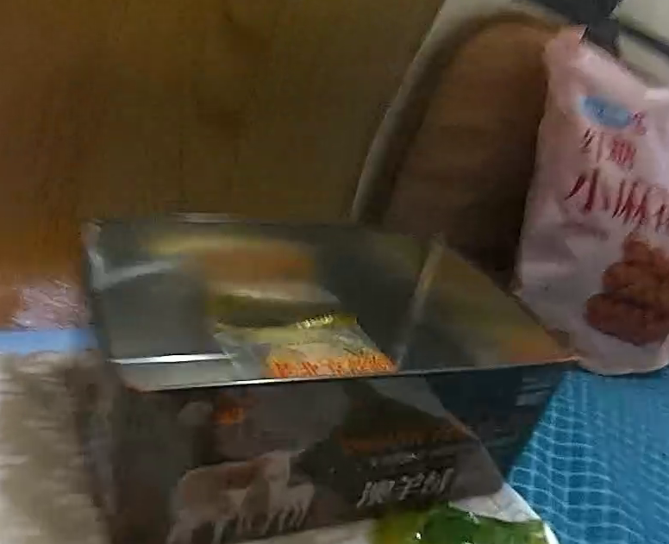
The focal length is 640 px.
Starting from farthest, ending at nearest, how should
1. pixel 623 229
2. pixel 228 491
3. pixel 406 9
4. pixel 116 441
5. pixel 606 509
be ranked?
pixel 623 229, pixel 406 9, pixel 606 509, pixel 228 491, pixel 116 441

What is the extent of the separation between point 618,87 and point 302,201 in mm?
228

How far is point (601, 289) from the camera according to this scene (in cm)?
42.1

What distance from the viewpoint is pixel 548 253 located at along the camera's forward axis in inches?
16.55

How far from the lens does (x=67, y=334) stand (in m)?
0.318

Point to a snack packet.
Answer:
(302, 344)

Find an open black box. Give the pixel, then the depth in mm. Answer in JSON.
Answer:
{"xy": [302, 456], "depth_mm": 223}

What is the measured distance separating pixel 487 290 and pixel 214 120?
0.174 meters

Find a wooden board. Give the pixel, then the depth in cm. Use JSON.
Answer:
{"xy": [42, 76], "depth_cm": 28.9}

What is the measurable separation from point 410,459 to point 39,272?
23.5cm

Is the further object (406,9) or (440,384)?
(406,9)

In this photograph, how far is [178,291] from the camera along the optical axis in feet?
0.812

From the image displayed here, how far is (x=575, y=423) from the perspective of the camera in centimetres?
36.8

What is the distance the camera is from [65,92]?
0.299m

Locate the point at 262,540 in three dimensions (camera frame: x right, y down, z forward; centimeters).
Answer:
(-2.9, 10.6, 23.8)

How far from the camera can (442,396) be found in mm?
242

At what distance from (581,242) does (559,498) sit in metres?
0.179

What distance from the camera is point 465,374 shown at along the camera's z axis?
241 mm

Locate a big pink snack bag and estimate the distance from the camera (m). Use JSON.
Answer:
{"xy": [621, 197], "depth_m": 0.402}

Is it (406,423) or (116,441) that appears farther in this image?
(406,423)

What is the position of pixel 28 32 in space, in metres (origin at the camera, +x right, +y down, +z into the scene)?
(-0.144, -0.124, 0.272)
